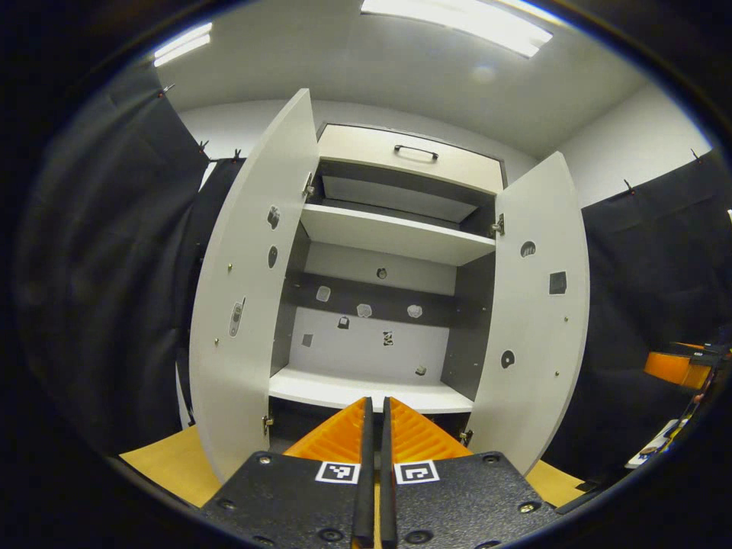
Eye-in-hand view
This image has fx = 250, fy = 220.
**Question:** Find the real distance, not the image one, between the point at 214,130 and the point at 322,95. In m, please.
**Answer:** ~0.695 meters

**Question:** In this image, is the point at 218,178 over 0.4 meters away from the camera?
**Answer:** yes

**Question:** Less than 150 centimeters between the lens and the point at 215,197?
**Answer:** yes

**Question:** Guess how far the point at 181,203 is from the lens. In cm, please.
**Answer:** ~65.3 centimeters

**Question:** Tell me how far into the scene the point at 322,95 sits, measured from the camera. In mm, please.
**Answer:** ~1115 millimeters

